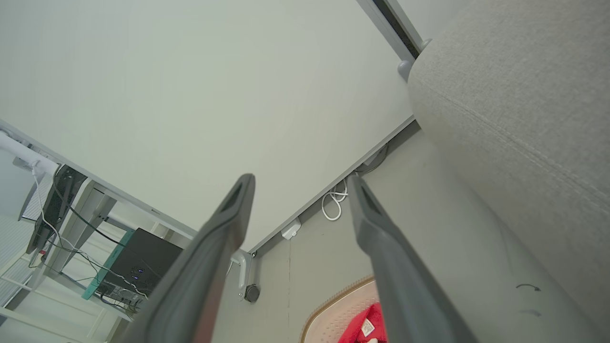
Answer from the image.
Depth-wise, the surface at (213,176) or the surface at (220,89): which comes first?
surface at (220,89)
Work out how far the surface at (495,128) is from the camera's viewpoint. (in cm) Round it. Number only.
23
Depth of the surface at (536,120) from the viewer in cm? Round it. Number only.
19
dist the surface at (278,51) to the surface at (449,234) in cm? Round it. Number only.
63
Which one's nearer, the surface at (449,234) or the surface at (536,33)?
surface at (536,33)
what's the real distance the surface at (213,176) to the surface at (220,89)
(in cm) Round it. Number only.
31
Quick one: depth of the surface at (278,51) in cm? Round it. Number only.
63
